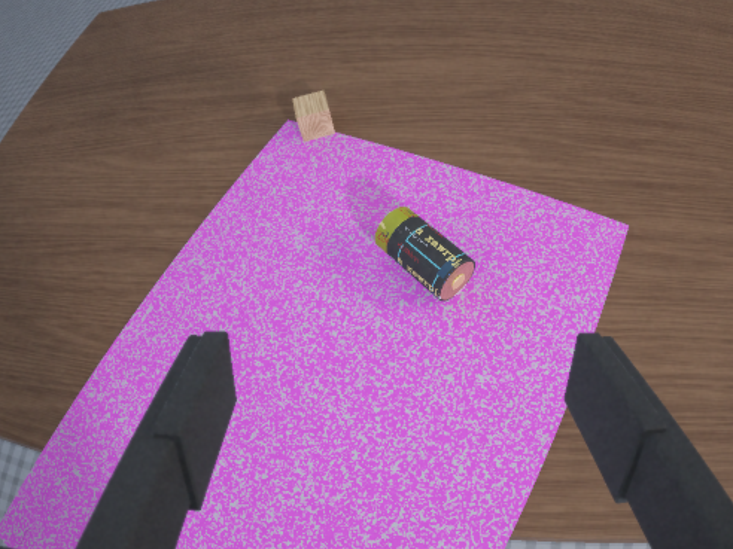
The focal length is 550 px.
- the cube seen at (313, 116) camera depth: 42.6cm
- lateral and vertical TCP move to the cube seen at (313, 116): Left: 5.3cm, up: 2.9cm
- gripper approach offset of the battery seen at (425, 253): 19.9cm
